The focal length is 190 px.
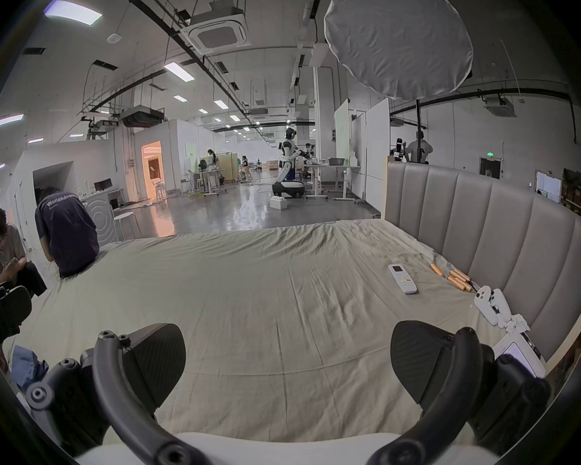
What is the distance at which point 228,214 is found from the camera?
3.284 meters

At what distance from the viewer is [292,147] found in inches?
145.58

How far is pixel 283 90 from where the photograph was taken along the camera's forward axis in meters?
5.893

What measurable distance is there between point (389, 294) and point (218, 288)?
503 mm

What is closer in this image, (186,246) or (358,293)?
(358,293)

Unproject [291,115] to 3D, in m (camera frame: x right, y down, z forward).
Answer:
(0.060, -4.484, 6.230)

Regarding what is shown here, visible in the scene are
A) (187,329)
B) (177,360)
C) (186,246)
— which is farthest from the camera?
(186,246)

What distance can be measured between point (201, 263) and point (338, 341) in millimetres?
559

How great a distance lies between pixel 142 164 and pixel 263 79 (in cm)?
566.9

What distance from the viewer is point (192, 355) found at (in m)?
0.296

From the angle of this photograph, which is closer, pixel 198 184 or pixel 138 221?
pixel 138 221

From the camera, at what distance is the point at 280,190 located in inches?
153.88

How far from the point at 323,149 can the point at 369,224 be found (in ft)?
16.394

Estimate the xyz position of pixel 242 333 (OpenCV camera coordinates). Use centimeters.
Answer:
(-10.7, 22.7, 36.9)

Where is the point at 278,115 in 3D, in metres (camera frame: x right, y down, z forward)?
(-0.456, -4.548, 6.263)

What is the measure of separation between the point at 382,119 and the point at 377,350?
2.923m

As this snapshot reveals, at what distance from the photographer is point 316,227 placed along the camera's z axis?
3.169 feet

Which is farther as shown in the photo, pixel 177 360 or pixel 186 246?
pixel 186 246

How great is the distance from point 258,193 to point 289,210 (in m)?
1.950

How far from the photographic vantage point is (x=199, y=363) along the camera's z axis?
0.929ft

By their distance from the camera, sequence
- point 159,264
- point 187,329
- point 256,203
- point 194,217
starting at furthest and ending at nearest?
1. point 256,203
2. point 194,217
3. point 159,264
4. point 187,329

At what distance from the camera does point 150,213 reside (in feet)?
13.014

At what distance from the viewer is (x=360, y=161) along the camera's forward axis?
340.1cm
